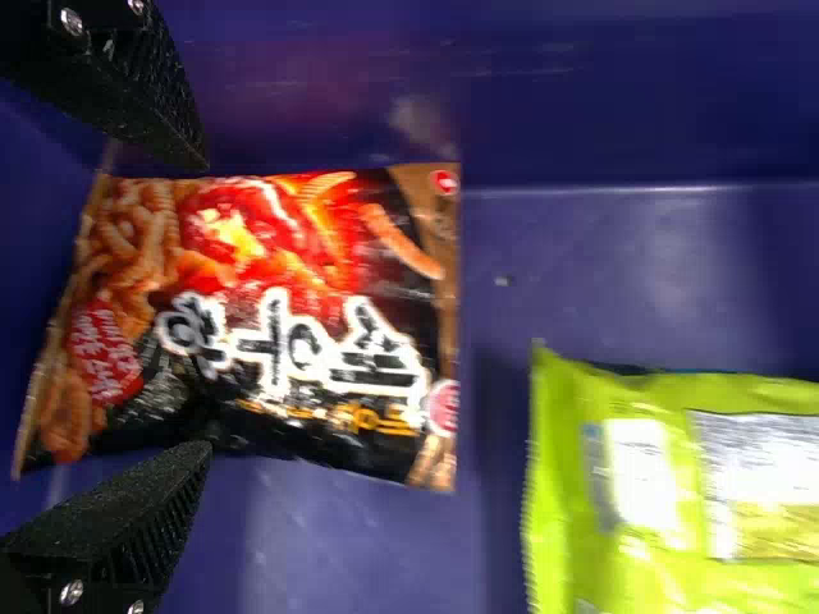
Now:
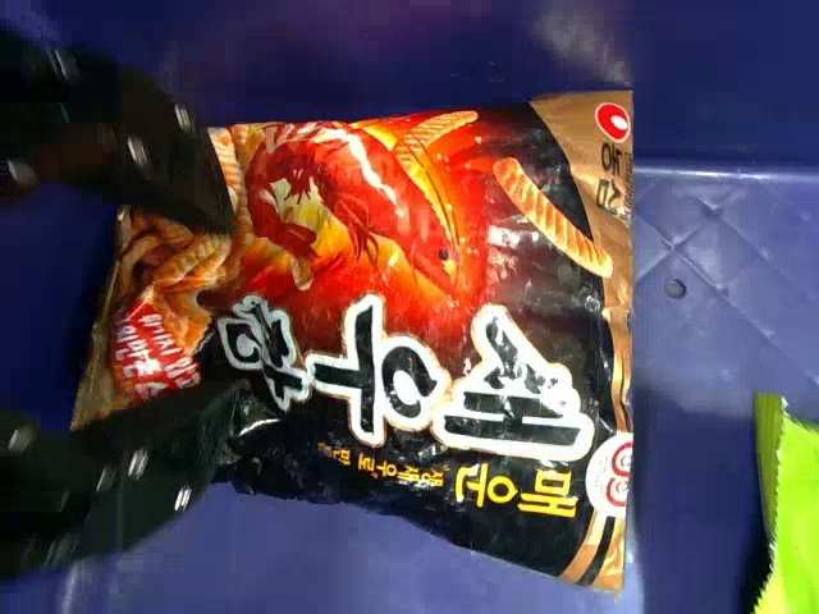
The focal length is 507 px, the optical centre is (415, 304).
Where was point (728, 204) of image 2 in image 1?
[543, 212]
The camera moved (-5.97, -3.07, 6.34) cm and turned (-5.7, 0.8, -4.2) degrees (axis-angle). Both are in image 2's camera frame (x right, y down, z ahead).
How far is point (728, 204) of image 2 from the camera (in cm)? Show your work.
Match in image 1: (543, 212)
Lens distortion: small
With the camera's turn undone = (543, 212) rotated by (5.7, -0.8, 4.2) degrees = (547, 169)
Parallax in x = 547 - 728 = -181 px
Pixels from centre = 547 - 415 = 132 px
Depth = (focal length * move right - pixels from centre * move ahead) / parallax = (507 * (-5.97) - 132 * 6.34) / (-181) = (-3026.79 - 836.88) / (-181) = -3863.67 / (-181) = 21.3 cm
